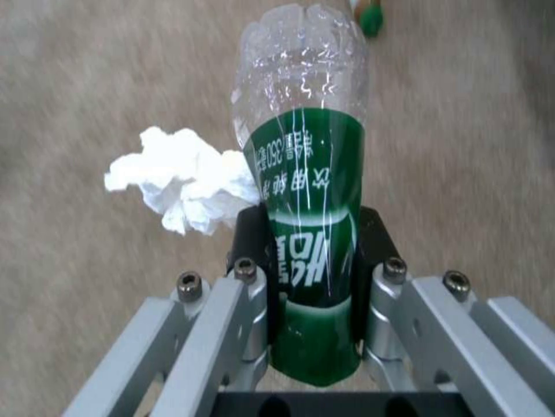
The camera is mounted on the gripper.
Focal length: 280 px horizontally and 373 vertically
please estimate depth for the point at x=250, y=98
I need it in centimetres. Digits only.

10.9

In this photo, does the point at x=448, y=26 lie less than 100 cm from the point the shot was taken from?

Yes.

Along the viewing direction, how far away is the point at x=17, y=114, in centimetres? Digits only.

46.9

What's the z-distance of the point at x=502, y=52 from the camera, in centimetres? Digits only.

54.2

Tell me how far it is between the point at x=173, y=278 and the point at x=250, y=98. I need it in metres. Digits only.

0.304

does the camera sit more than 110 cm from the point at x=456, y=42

No.

